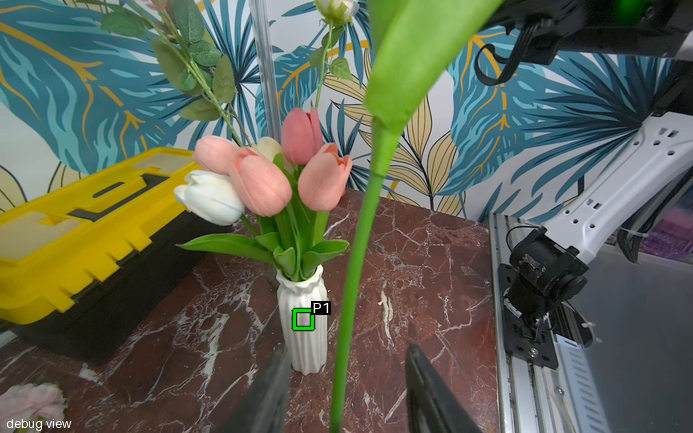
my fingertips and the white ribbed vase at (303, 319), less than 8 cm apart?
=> No.
